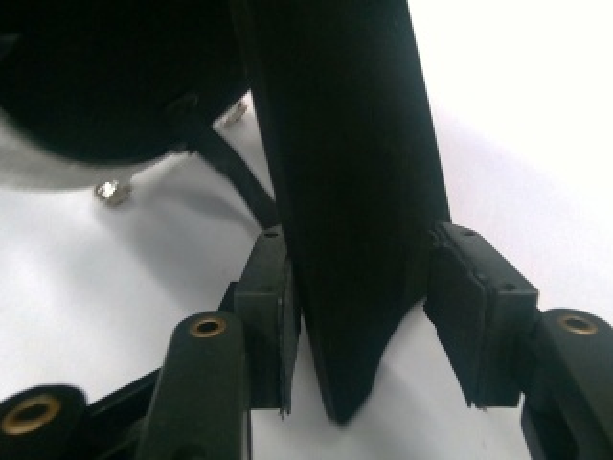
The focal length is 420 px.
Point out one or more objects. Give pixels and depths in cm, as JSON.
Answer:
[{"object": "flat black prop stand", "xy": [345, 192], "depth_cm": 9.2}]

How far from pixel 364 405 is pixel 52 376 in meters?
0.088

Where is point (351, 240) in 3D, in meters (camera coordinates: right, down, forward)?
(0.010, 0.002, 0.094)

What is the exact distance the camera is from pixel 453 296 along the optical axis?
0.083m

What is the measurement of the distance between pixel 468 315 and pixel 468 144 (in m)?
0.123

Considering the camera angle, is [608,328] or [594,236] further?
[594,236]

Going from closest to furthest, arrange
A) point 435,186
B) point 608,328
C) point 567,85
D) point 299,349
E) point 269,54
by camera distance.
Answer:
1. point 608,328
2. point 269,54
3. point 299,349
4. point 435,186
5. point 567,85

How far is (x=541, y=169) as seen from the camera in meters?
0.175

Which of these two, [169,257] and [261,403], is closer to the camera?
[261,403]

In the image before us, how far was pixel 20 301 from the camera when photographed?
0.424 ft

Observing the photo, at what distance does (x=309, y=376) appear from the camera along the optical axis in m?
0.121

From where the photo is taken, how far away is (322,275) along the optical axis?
8.8 cm

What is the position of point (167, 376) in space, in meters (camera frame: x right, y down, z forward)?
(-0.019, 0.020, 0.058)

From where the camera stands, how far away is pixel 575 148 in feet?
0.604

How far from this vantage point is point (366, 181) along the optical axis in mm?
97

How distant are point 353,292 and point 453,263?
0.076 feet

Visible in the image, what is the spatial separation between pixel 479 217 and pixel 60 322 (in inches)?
5.82

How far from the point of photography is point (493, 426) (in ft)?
0.391
